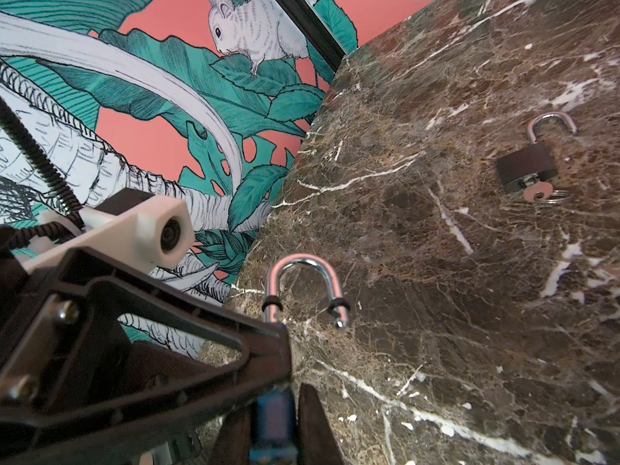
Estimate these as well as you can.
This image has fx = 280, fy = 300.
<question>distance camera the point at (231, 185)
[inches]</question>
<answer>Looks like 22 in.</answer>
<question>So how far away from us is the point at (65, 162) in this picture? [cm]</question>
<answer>Approximately 38 cm.</answer>
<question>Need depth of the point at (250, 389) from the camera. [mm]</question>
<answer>The camera is 76 mm from the point at (250, 389).</answer>
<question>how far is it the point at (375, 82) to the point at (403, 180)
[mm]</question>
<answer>Approximately 228 mm.</answer>
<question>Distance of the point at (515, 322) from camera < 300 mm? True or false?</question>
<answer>true</answer>
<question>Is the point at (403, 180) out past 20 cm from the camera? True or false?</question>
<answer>true</answer>
